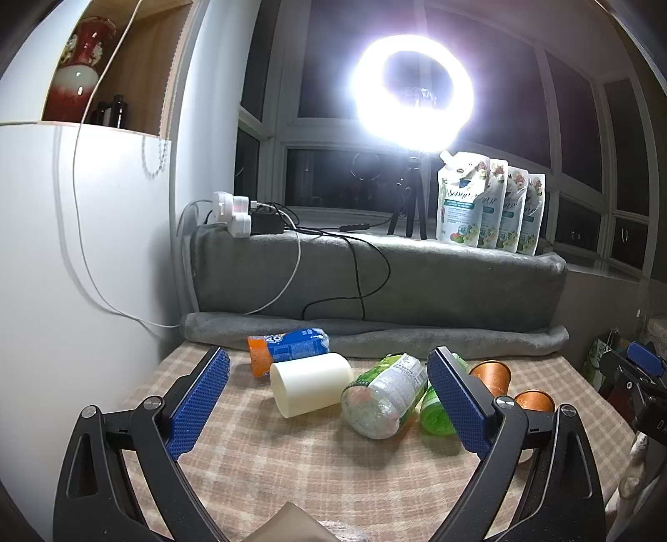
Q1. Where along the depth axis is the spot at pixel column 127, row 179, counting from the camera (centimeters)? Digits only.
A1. 29.8

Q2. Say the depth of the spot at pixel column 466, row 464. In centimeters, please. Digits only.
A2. 21.3

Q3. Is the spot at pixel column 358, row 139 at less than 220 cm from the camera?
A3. yes

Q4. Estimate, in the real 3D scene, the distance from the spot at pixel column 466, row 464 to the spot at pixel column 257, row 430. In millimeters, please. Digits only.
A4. 262

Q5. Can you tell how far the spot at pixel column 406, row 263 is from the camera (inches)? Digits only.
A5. 17.1

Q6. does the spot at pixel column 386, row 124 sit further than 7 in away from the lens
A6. yes

